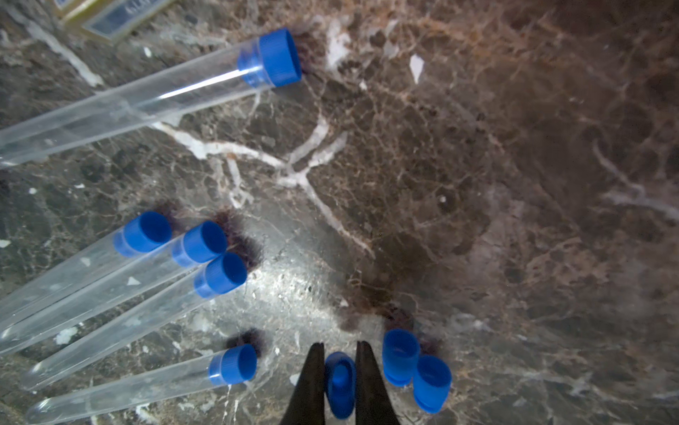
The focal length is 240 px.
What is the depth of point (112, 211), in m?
0.119
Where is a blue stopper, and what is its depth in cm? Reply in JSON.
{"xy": [432, 379], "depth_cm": 10.2}
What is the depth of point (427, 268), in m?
0.104
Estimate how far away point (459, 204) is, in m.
0.097
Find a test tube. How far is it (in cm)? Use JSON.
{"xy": [220, 276], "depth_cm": 10.1}
